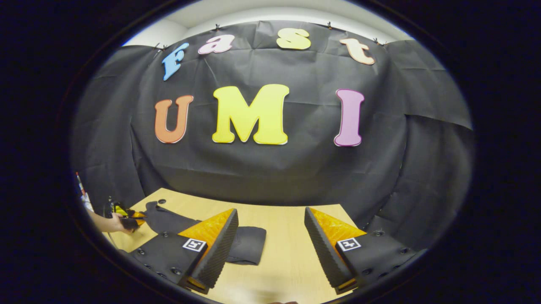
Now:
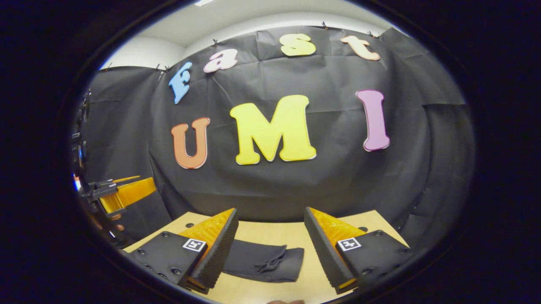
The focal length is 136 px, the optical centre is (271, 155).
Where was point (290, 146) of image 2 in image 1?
[264, 130]
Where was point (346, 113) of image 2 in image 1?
[323, 107]
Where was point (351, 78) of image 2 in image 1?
[336, 77]
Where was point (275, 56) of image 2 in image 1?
[269, 46]
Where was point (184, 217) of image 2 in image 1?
[158, 193]
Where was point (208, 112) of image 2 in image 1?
[193, 91]
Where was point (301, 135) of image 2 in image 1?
[276, 121]
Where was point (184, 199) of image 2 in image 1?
[158, 174]
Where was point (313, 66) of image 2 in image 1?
[303, 61]
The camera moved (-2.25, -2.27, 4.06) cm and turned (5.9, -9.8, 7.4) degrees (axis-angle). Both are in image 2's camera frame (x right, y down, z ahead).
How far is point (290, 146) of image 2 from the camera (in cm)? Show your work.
Match in image 1: (264, 130)
Lens distortion: small
Corrected for the turn = (264, 130) rotated by (-5.9, 9.8, -7.4) degrees = (285, 144)
Parallax in x = 285 - 290 = -5 px, too small to triangulate
Depth ≈ 63.1 cm
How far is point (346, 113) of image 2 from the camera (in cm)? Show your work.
Match in image 1: (323, 107)
Lens distortion: too large to triangulate
Depth ≈ 53.7 cm
